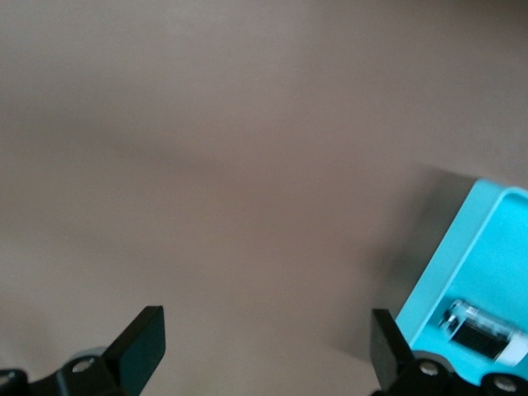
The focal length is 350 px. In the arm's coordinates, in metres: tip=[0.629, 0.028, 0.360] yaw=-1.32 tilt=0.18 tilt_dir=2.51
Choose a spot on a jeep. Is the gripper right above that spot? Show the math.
Jeep: at (482, 332)
Going straight down, the gripper lands at: (315, 180)
Error right in the image ≈ 0.222 m
Error up in the image ≈ -0.196 m
Image right, in the arm's axes = (cos(yaw), sin(yaw)) = (cos(-1.32), sin(-1.32)) = (0.248, -0.969)
Image up, in the arm's axes = (-sin(yaw), cos(yaw)) = (0.969, 0.248)
Move = error right · image right + error up · image up = 0.222 · (0.248, -0.969) + (-0.196) · (0.969, 0.248) = (-0.135, -0.264) m
Goal = tip + move = (0.629, 0.028) + (-0.135, -0.264) = (0.494, -0.236) m
Length of the move = √((-0.135)² + (-0.264)²) = 0.297 m
Lined up (within 0.02 m)? 0.297 ≥ 0.02, so no
